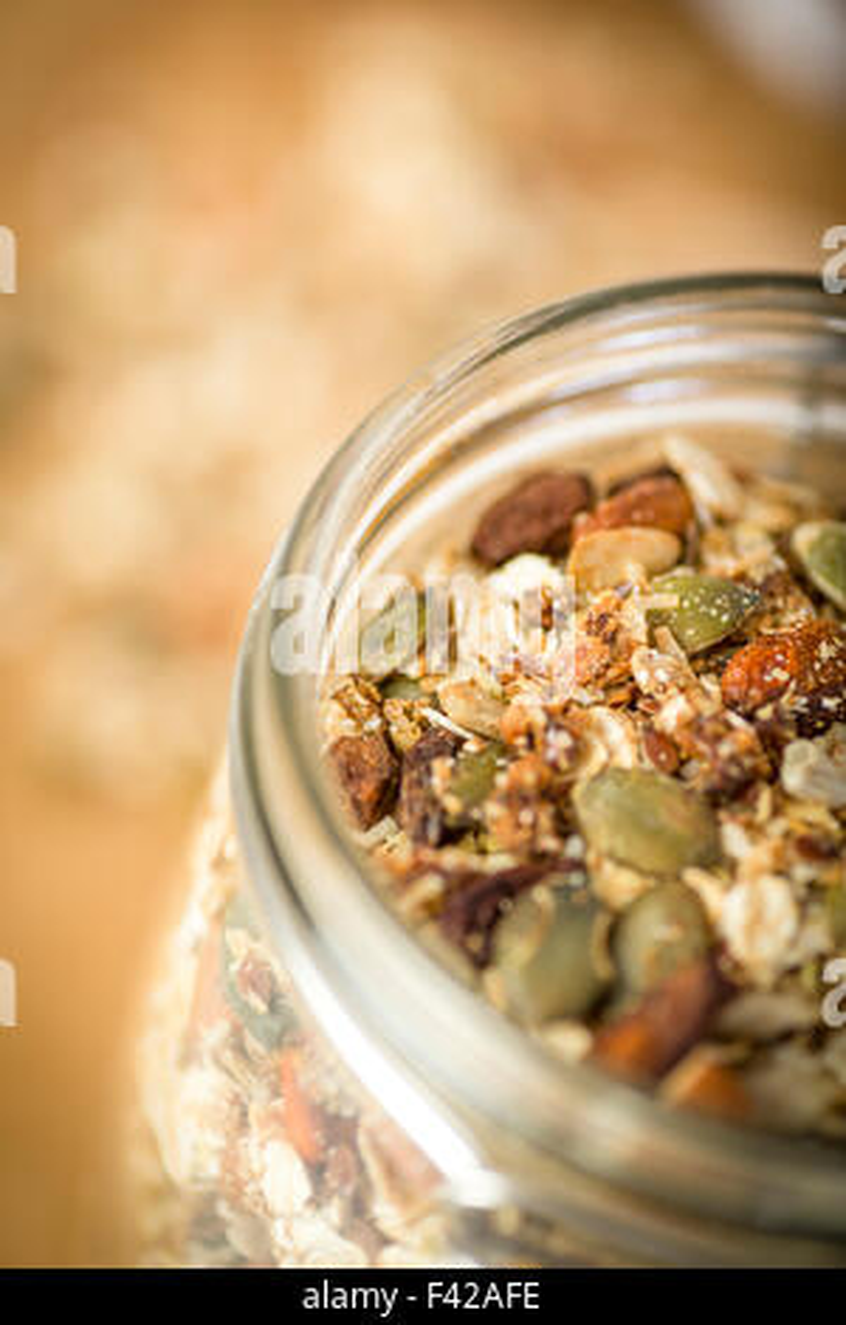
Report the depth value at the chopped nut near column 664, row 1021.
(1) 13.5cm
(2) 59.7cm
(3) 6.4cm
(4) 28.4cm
1
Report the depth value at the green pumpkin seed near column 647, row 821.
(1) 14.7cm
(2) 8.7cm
1
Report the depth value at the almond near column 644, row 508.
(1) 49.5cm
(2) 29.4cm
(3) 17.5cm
3
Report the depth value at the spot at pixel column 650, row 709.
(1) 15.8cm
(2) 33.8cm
1
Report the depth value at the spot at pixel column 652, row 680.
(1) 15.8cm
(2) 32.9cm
1
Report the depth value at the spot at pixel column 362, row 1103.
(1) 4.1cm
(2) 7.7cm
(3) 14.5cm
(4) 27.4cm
3
